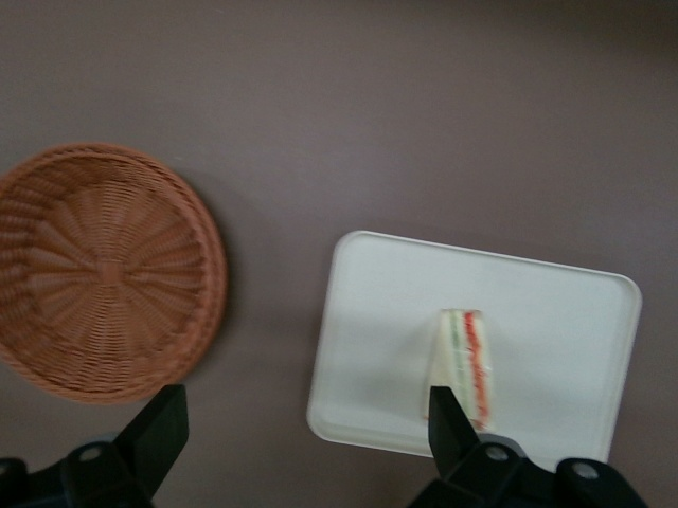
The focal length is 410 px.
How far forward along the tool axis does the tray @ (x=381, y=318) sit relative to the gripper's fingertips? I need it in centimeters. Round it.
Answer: 34
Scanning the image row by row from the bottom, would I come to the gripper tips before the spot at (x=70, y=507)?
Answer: No
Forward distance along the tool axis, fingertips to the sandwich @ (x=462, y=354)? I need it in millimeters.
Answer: 287
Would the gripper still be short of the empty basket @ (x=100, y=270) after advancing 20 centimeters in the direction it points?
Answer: Yes
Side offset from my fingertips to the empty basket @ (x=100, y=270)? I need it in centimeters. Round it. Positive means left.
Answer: +28
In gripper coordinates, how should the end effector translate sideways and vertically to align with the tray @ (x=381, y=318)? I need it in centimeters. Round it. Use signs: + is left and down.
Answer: -6, +8
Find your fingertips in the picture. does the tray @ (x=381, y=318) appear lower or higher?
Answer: Higher
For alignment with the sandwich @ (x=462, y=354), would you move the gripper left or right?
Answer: right
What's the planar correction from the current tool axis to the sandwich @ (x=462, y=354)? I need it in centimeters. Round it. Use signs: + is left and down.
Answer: -15, +10
